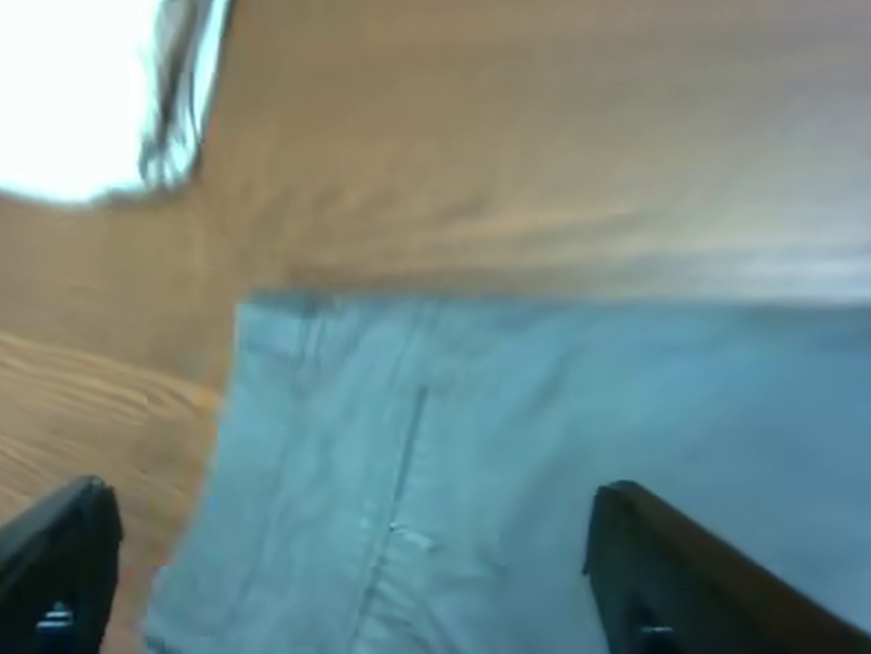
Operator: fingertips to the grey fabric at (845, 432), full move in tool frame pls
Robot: right by 18.5 centimetres, down by 10.1 centimetres and forward by 14.5 centimetres
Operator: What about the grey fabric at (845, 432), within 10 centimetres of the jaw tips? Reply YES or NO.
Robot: NO
